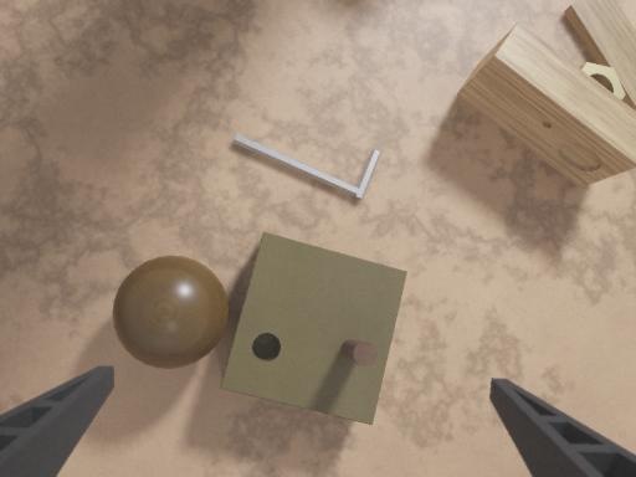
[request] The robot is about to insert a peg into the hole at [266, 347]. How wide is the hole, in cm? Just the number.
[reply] 1.4
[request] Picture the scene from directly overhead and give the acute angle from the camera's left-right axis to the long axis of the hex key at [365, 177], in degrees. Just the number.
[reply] 22
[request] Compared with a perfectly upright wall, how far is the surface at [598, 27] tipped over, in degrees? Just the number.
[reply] 90
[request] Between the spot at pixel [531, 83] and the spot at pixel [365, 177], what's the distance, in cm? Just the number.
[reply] 10.4
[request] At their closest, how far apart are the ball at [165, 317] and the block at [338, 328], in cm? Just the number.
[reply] 0.5
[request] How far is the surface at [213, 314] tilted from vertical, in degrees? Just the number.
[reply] 39
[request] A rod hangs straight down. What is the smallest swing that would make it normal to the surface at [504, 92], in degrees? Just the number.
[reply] 90
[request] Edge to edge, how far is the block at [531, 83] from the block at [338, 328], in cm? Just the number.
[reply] 12.1
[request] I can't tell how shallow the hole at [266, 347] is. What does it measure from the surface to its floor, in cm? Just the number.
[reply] 1.4
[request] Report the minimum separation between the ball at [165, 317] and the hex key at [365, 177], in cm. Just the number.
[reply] 7.6
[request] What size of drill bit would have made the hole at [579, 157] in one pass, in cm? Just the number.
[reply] 2.6
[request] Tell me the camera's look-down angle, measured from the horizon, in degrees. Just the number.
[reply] 78
